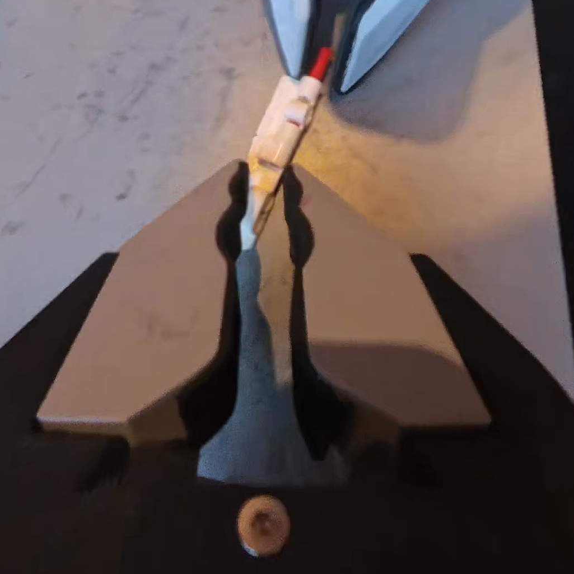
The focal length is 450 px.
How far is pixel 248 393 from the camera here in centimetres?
15.4

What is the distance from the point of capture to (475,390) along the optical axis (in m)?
0.073

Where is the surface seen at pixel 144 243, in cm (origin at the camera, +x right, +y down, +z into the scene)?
(-3.1, -1.0, 9.6)

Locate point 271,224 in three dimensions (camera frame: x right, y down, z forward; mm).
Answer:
(-5, -22, 152)

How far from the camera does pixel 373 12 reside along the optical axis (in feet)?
0.388

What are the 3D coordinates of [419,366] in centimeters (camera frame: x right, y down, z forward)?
(2.1, 1.2, 7.6)

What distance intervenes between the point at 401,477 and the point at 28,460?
0.165 feet

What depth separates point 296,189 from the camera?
0.121 meters

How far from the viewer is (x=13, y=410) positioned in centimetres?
6.8

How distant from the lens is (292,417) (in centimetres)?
15.3

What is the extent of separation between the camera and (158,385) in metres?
0.072

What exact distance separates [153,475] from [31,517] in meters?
0.015

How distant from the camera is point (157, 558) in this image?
52mm

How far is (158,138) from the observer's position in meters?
0.152
